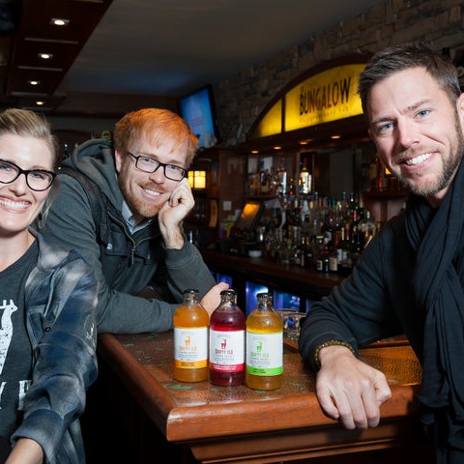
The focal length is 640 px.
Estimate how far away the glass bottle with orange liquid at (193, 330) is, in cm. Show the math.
Edge pixels: (191, 289), (191, 382)
True size ≈ 21.3 cm
Size in the image = 382 − 289 = 93 px
Depth = focal length × true size / size in the image = 640 × 21.3 / 93 = 146.6 cm
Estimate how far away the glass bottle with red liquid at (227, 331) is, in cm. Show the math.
Edge pixels: (227, 289), (227, 386)
True size ≈ 21.6 cm
Size in the image = 386 − 289 = 97 px
Depth = focal length × true size / size in the image = 640 × 21.6 / 97 = 142.5 cm
